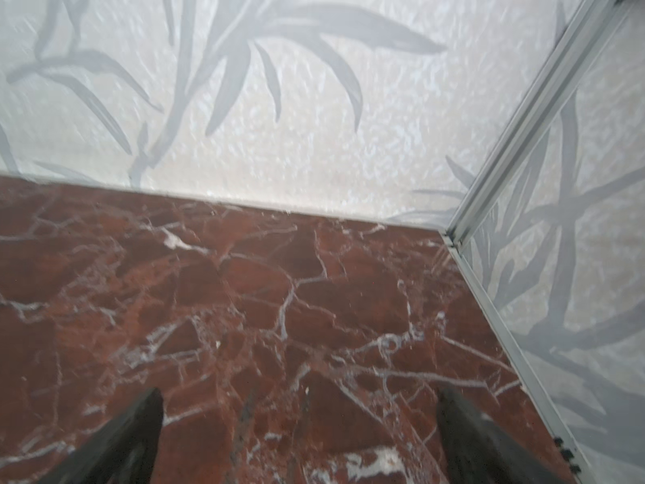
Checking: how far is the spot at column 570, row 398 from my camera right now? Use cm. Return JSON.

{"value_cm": 35.9}

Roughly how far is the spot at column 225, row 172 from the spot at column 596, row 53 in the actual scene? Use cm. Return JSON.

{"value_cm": 52.1}

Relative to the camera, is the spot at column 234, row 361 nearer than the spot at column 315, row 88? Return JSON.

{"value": true}

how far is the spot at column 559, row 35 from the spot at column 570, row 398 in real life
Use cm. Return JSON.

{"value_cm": 42.6}

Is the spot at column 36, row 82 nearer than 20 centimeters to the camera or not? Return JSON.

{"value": false}

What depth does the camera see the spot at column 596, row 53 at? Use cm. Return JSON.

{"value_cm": 36.9}

